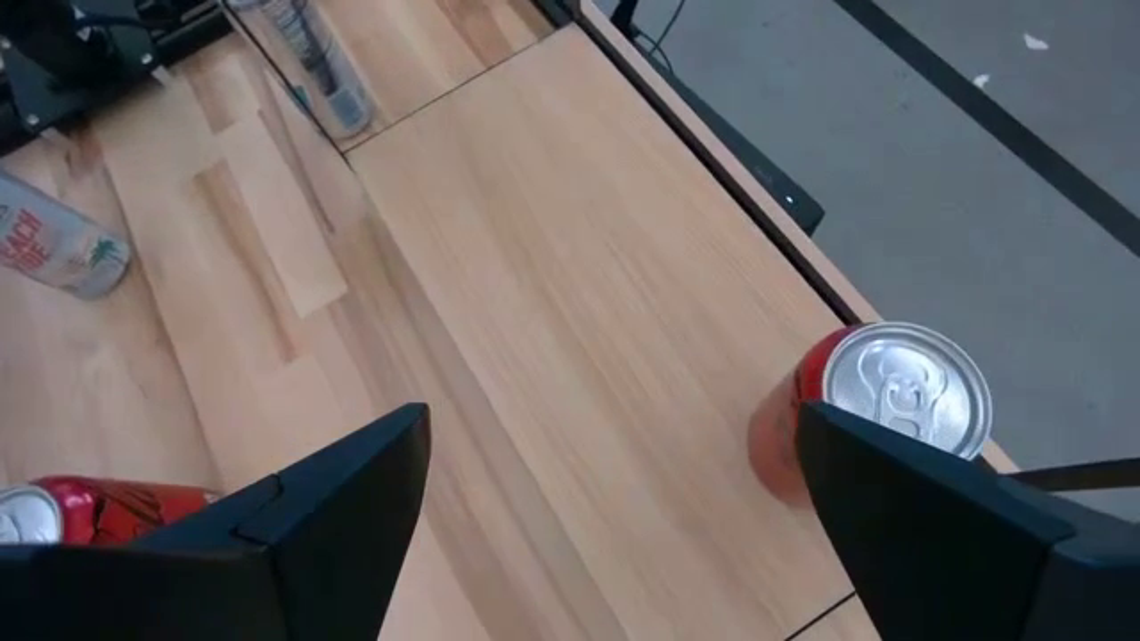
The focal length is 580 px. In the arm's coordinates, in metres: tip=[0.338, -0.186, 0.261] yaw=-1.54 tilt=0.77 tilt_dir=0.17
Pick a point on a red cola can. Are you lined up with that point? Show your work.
Red cola can: pixel (73, 510)
Spot straight below the gripper: (639, 517)
Error right in the image ≈ -0.262 m
Error up in the image ≈ -0.001 m
Image right, in the arm's axes = (cos(yaw), sin(yaw)) = (cos(-1.54), sin(-1.54)) = (0.031, -1.000)
Image up, in the arm's axes = (-sin(yaw), cos(yaw)) = (1.000, 0.031)
Move = error right × image right + error up × image up = -0.262 × (0.031, -1.000) + (-0.001) × (1.000, 0.031) = (-0.009, 0.262) m
Goal = tip + move = (0.338, -0.186) + (-0.009, 0.262) = (0.329, 0.076) m
Length of the move = √((-0.009)² + 0.262²) = 0.262 m
Lined up (within 0.02 m)? 0.262 ≥ 0.02, so no
